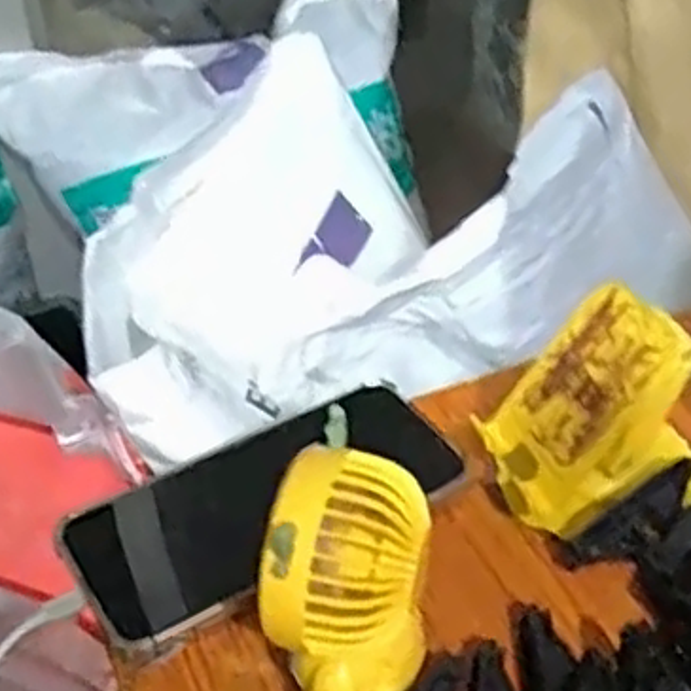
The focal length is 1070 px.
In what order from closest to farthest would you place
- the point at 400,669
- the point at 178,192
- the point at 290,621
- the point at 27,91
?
the point at 290,621, the point at 400,669, the point at 178,192, the point at 27,91

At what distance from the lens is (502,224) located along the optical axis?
70.9cm

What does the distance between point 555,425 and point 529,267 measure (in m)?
0.308

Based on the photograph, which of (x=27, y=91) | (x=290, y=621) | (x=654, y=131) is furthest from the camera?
(x=27, y=91)

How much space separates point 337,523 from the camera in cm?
32.8

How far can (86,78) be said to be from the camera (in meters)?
1.052

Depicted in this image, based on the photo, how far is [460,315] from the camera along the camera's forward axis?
2.409 feet

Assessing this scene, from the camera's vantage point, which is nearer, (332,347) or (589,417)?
(589,417)

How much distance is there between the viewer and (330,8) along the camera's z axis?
1089 millimetres

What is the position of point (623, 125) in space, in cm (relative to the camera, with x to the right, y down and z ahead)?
(20.4, -16.0, 79.1)

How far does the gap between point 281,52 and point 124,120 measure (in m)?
0.198

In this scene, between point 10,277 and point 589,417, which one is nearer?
point 589,417

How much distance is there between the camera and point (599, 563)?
0.433m

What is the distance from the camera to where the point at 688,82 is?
92.0cm

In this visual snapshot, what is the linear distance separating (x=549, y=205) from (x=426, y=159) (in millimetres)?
1118

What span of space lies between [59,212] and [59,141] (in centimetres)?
6.7

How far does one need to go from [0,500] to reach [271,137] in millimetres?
353

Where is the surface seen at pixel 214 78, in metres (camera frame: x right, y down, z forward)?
(-0.127, -0.259, 1.065)

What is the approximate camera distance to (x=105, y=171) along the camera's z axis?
0.999 metres

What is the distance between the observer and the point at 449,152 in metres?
1.827

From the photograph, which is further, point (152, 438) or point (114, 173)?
point (114, 173)

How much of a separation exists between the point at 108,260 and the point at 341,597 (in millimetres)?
436

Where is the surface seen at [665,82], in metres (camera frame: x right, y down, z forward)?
(0.268, -0.220, 0.906)
